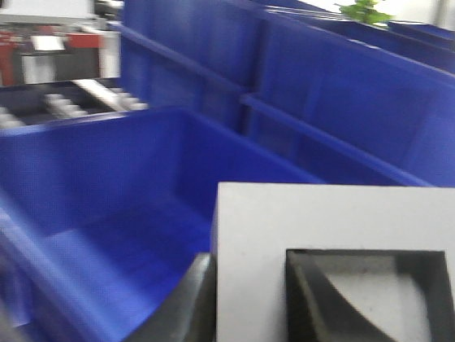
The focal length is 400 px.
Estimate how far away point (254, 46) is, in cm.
79.3
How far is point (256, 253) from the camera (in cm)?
11.9
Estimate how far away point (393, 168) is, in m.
0.626
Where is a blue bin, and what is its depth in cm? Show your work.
Pixel: (401, 113)
Edges: (368, 160), (402, 58)
Span in pixels = √((402 − 368)² + (160 − 58)²) = 108 px
True span ≈ 16.2 cm
Depth = focal length × true span ÷ span in pixels = 400 × 16.2 ÷ 108 = 60.0 cm
